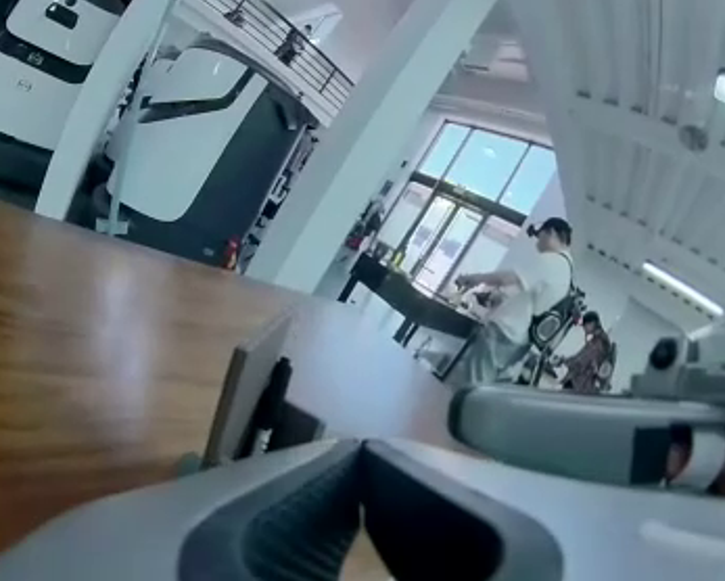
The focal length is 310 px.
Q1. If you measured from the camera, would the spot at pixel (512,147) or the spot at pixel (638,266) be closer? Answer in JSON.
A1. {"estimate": "spot at pixel (638,266)"}

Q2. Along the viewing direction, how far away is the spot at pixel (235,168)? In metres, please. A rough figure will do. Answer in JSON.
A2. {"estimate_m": 1.2}

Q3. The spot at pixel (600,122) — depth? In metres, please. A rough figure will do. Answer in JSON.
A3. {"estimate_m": 1.8}

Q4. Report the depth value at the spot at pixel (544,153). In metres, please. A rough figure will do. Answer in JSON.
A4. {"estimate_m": 4.8}

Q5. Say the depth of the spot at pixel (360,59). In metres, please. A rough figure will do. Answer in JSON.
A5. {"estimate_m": 4.6}

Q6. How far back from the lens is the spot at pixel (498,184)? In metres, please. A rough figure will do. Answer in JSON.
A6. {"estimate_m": 5.2}

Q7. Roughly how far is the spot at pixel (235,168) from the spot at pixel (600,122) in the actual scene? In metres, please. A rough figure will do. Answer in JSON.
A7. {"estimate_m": 2.5}

